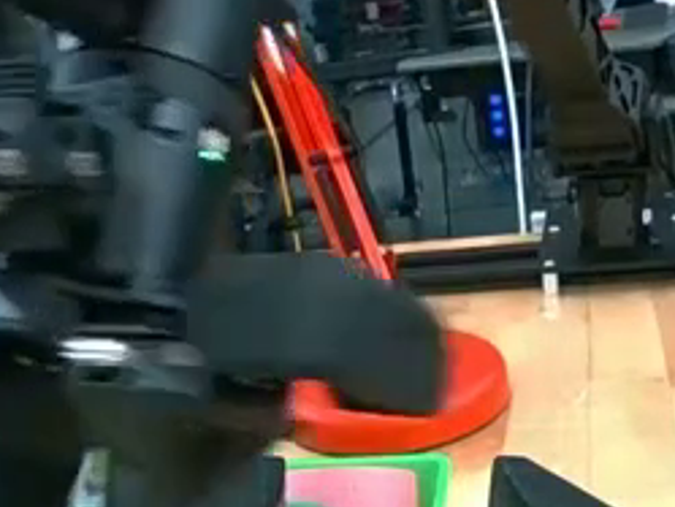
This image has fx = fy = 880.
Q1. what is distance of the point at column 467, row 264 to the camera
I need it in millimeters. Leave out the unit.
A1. 809

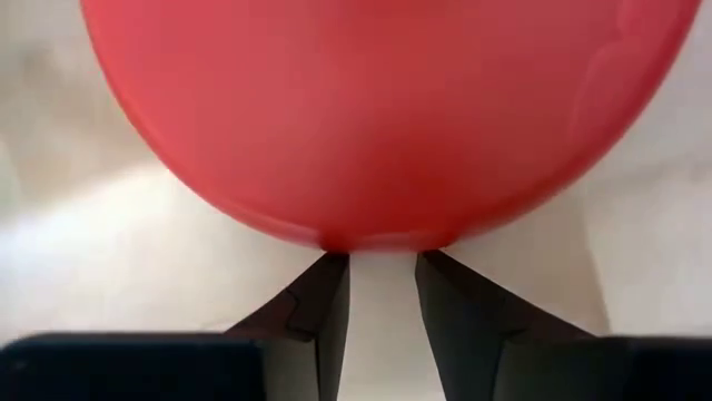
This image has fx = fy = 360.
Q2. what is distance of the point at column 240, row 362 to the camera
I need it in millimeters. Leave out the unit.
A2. 34

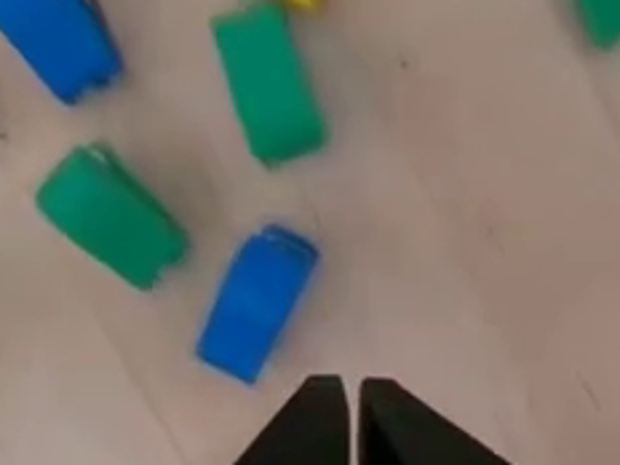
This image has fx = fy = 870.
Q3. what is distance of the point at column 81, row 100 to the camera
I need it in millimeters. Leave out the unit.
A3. 229

